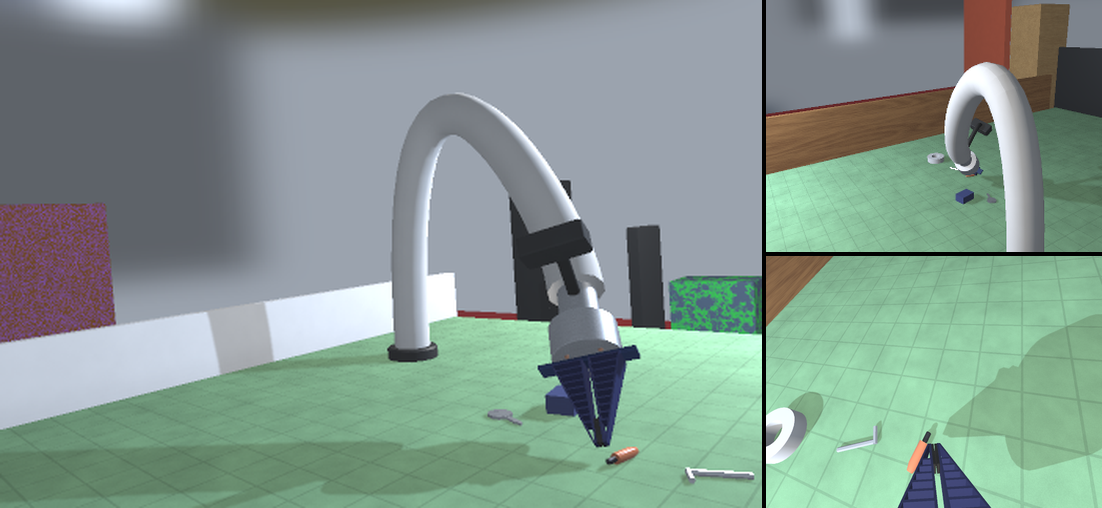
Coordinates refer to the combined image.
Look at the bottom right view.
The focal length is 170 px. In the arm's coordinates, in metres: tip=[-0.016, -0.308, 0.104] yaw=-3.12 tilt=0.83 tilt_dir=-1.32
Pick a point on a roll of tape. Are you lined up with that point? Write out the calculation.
Roll of tape: at (769, 432)
Spot straight below the gripper: (936, 449)
Offset right in the picture ~ -0.221 m
Offset up in the picture ~ 0.036 m
Picture right, in the arm's axes = (cos(yaw), sin(yaw)) = (cos(-3.12), sin(-3.12)) = (-1.000, -0.022)
Picture up, in the arm's axes = (-sin(yaw), cos(yaw)) = (0.022, -1.000)
Move = offset right * picture right + offset up * picture up = -0.221 * (-1.000, -0.022) + 0.036 * (0.022, -1.000) = (0.222, -0.031) m
Target = tip + move = (-0.016, -0.308) + (0.222, -0.031) = (0.206, -0.339) m
Length of the move = sqrt(0.222**2 + (-0.031)**2) = 0.224 m
Lined up (within 0.02 m)? 0.224 >= 0.02, so no
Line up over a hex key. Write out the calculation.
Hex key: at (861, 443)
Spot straight below the gripper: (936, 449)
Offset right in the picture ~ -0.086 m
Offset up in the picture ~ 0.012 m
Picture right, in the arm's axes = (cos(yaw), sin(yaw)) = (cos(-3.12), sin(-3.12)) = (-1.000, -0.022)
Picture up, in the arm's axes = (-sin(yaw), cos(yaw)) = (0.022, -1.000)
Move = offset right * picture right + offset up * picture up = -0.086 * (-1.000, -0.022) + 0.012 * (0.022, -1.000) = (0.086, -0.010) m
Target = tip + move = (-0.016, -0.308) + (0.086, -0.010) = (0.070, -0.318) m
Length of the move = sqrt(0.086**2 + (-0.010)**2) = 0.087 m
Already lined up (within 0.02 m)? 0.087 >= 0.02, so no
